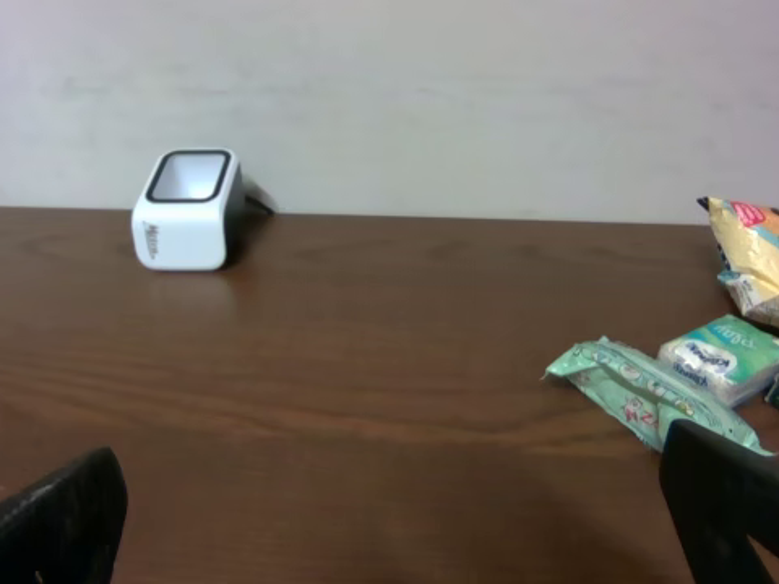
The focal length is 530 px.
Tell me whether the green packet near column 643, row 390 is left or right of the end effector.
Answer:
Right
Is the gripper going to be short of the green packet near column 643, row 390 even after moving 80 mm in the direction it points? Return a boolean.
Answer:
True
